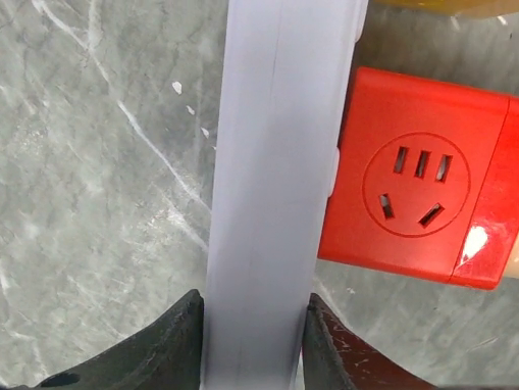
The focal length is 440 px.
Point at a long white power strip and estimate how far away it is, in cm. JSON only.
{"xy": [292, 36], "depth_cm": 10.2}
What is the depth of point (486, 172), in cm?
13.3
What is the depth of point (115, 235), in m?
0.199
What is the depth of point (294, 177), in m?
0.112
